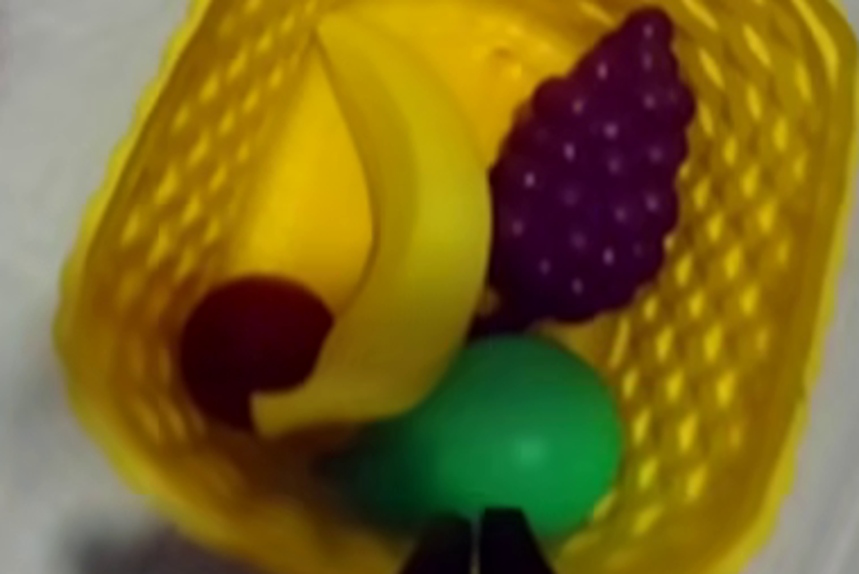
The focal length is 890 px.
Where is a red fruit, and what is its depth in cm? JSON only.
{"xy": [250, 345], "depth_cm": 23.6}
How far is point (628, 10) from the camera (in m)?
0.286
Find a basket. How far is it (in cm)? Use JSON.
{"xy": [792, 76], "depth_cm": 25.9}
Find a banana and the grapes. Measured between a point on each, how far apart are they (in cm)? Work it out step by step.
Banana: at (402, 209), depth ~ 26.5 cm
Grapes: at (597, 162), depth ~ 26.7 cm
Gap across the image ~ 6.1 cm
Depth gap = 26.7 - 26.5 = 0.2 cm
Distance = sqrt(gap across the image**2 + depth gap**2) = sqrt(6.1**2 + 0.2**2) = 6.1 cm
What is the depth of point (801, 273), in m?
0.238
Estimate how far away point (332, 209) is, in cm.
28.0
